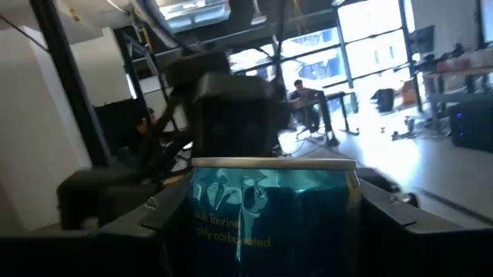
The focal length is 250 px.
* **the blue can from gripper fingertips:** 4.3 cm
